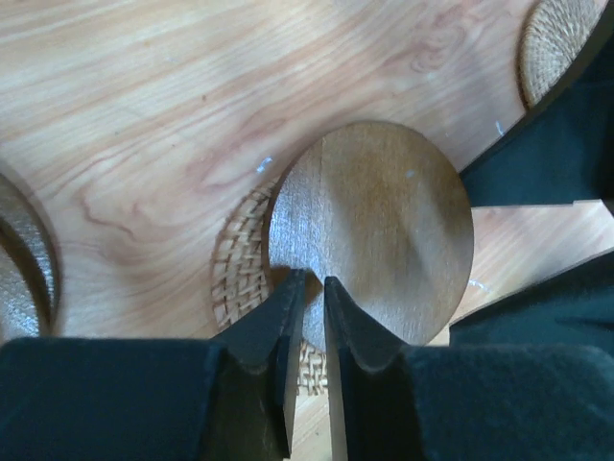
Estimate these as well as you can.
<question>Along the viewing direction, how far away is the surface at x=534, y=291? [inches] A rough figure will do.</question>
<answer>approximately 4 inches</answer>
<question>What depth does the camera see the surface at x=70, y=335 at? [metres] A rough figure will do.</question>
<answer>approximately 0.14 metres</answer>
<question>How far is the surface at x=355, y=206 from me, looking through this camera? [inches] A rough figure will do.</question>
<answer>approximately 6 inches</answer>
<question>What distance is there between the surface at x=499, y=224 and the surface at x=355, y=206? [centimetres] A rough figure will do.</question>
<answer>approximately 12 centimetres</answer>
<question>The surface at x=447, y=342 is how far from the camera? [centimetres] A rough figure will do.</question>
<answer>approximately 21 centimetres</answer>
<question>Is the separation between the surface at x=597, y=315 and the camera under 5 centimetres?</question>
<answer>no</answer>
